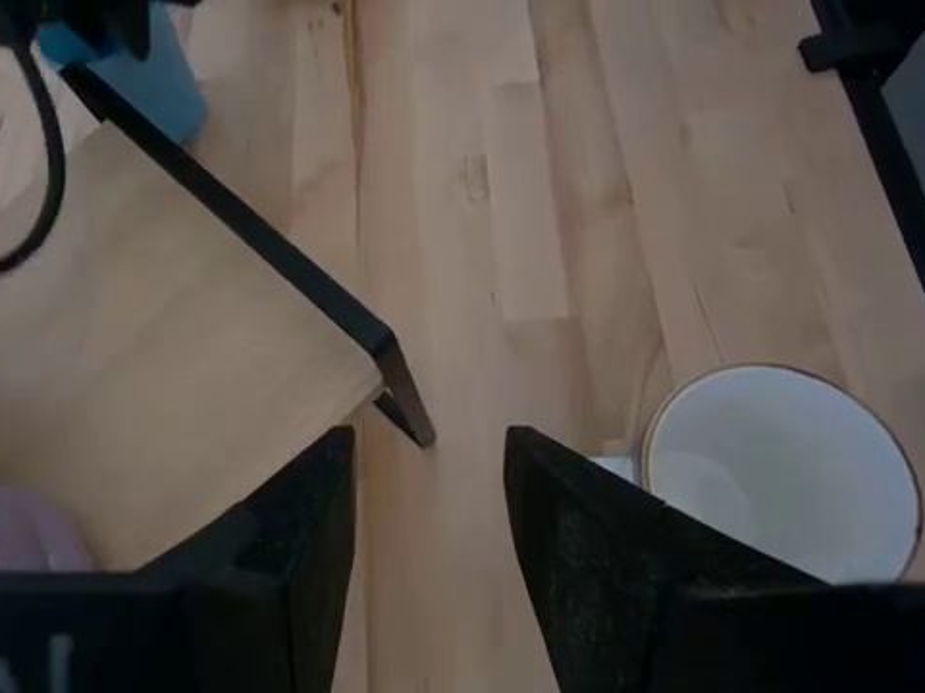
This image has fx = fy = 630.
L/R of the white mug w.r.t. gripper = right
